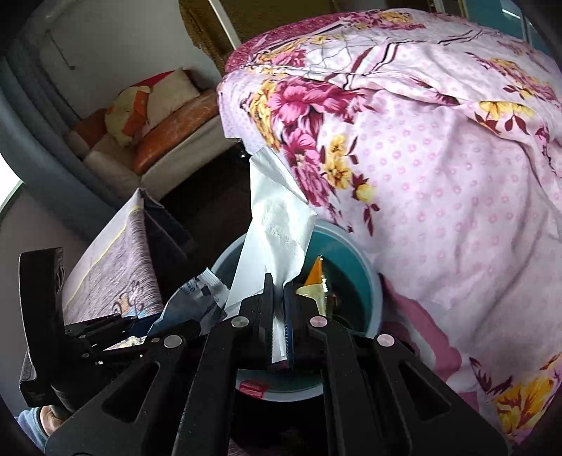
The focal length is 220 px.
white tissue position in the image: (278, 225)
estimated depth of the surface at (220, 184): 1245 mm.
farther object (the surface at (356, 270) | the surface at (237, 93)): The surface at (237, 93).
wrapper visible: Yes.
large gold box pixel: Large gold box not visible.
